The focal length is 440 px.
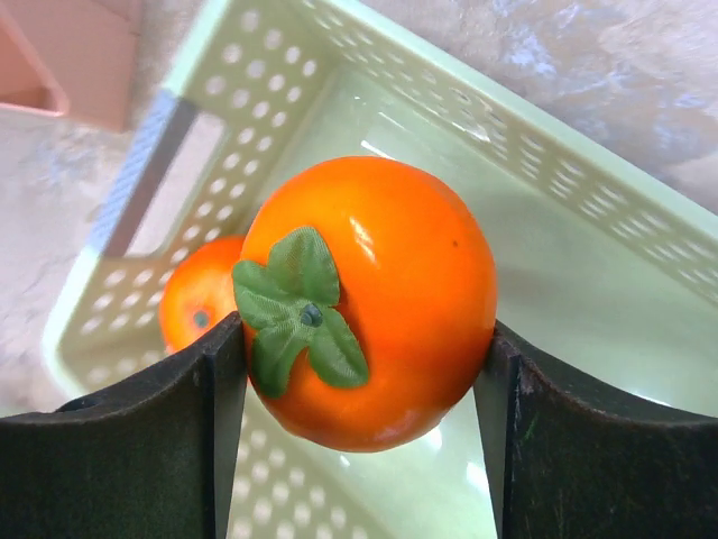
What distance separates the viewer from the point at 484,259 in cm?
11.6

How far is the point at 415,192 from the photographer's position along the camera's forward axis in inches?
4.43

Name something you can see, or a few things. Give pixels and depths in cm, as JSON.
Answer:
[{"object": "green leaf cap", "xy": [303, 268], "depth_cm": 10.7}]

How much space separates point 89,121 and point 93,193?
5.6 cm

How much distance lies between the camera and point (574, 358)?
0.20m

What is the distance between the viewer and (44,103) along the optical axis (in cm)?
30.7

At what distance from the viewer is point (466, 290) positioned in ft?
0.36

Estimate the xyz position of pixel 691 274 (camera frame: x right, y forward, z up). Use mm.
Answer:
(126, 169, 0)

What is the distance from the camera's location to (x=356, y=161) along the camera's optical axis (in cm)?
11.9

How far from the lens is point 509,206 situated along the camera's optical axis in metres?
0.21

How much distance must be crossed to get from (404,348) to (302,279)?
0.03 m

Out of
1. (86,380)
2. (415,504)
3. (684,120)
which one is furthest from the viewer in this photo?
(415,504)

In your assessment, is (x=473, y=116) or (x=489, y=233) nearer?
(x=473, y=116)

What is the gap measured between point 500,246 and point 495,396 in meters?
0.11

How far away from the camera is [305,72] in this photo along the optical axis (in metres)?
0.22

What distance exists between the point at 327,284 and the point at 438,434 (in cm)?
15.4

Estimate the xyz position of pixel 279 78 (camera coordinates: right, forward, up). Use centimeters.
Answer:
(-4.1, 20.9, 9.4)

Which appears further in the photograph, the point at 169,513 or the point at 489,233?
the point at 489,233
